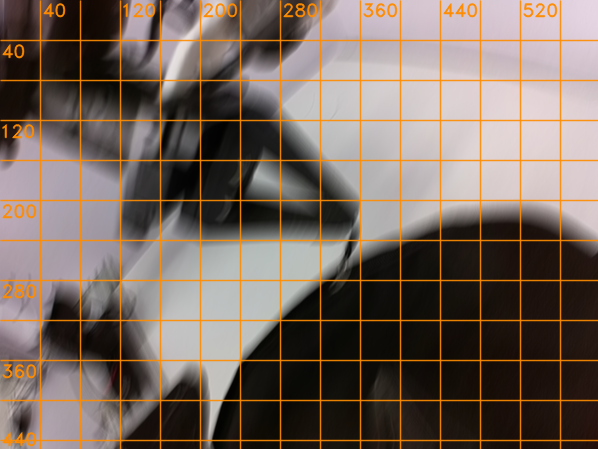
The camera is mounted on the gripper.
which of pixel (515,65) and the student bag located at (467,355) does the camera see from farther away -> pixel (515,65)
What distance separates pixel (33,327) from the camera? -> roughly 302mm
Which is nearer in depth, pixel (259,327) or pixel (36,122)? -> pixel (36,122)
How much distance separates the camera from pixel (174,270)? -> roughly 508mm
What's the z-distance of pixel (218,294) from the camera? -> roughly 434mm
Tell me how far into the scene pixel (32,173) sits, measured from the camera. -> roughly 416mm
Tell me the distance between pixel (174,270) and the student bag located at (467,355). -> roughly 457mm
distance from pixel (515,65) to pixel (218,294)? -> roughly 625mm
